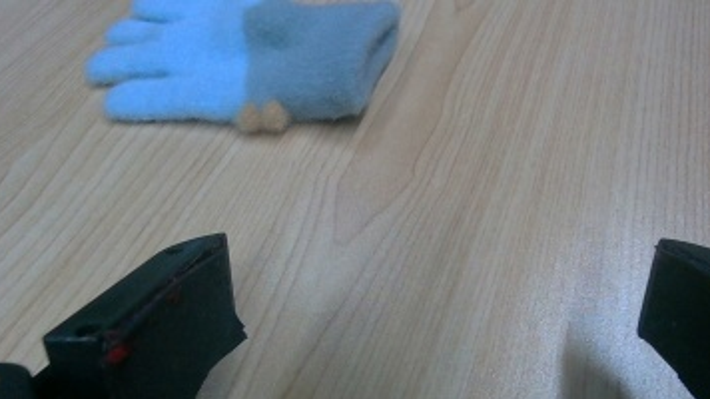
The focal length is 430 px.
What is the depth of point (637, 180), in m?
0.136
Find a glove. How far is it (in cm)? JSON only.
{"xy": [244, 60], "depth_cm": 16.4}
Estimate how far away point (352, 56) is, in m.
0.148
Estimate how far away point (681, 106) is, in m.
0.152
